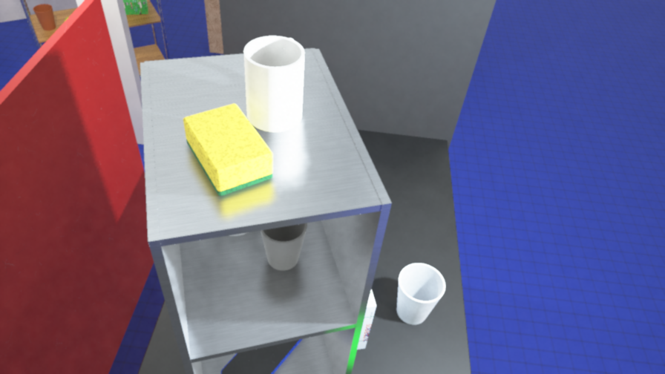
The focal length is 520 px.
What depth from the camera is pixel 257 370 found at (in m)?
0.928

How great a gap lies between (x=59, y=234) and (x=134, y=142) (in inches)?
17.55

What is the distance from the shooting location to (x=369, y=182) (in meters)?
0.576

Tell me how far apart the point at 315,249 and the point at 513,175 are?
175.2cm

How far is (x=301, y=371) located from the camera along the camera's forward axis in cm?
94.2

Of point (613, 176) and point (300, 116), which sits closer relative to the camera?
point (300, 116)

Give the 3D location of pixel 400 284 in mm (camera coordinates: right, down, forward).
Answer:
(128, 184, 978)

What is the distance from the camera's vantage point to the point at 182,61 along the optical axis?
2.332 ft

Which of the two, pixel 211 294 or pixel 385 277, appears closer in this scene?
pixel 211 294

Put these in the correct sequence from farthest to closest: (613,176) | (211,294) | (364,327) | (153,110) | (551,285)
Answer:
1. (613,176)
2. (551,285)
3. (364,327)
4. (211,294)
5. (153,110)

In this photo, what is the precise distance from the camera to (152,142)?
593mm

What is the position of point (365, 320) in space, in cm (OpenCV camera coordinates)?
(5.8, 23.5, 91.3)

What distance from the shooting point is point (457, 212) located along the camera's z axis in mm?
2161

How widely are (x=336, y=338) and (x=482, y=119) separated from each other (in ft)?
6.527

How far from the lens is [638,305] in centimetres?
190.7

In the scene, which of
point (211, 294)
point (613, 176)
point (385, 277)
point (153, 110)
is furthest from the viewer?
point (613, 176)

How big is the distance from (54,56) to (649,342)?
78.94 inches

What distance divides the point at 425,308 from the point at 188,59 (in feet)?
1.999

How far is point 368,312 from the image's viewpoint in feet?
2.938

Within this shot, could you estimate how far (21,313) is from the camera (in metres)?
1.082

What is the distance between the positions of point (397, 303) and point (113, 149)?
2.944ft

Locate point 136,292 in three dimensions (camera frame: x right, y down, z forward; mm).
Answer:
(-657, 355, 1740)

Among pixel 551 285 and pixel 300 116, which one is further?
pixel 551 285
